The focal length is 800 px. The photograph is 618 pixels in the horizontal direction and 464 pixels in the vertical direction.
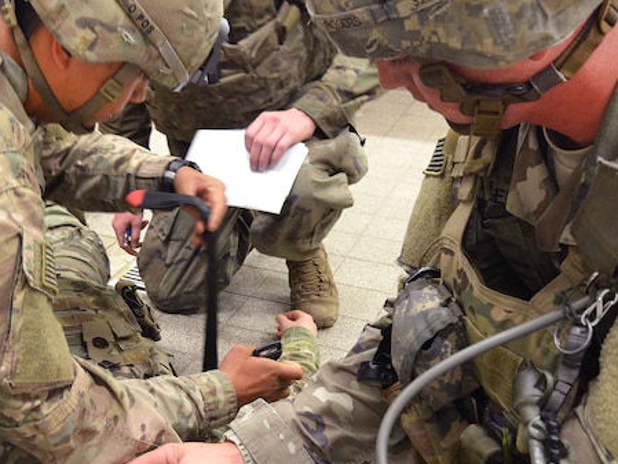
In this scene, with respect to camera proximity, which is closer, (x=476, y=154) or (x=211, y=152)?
(x=476, y=154)

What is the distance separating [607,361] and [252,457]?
32.0 inches

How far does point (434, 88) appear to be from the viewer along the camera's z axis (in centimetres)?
129

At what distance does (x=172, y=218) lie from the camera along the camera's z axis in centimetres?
310

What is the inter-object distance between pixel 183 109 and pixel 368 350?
66.7 inches

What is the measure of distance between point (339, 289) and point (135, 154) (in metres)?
1.24

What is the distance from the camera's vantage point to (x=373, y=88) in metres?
3.10

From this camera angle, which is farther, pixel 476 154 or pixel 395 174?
pixel 395 174

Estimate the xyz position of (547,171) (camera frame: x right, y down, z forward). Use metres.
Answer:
(0.39, -0.10, 1.43)

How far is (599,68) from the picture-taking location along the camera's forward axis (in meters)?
1.27

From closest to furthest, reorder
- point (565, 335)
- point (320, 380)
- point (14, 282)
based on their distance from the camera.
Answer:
point (565, 335) < point (14, 282) < point (320, 380)

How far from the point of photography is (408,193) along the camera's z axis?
4.35m

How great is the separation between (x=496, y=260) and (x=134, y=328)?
3.57 feet

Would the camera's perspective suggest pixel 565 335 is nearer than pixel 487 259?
Yes

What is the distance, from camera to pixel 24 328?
4.73 ft

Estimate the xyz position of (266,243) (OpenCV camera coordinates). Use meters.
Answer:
(-0.17, 0.05, 3.03)

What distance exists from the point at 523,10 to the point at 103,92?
93 centimetres

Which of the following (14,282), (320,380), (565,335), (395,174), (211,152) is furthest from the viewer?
(395,174)

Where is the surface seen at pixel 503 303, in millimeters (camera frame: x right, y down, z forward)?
(325, 127, 1421)

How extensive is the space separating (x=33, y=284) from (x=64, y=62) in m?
0.49

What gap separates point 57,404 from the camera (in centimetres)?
152

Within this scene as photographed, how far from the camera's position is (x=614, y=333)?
1133 mm

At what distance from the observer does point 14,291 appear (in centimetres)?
143
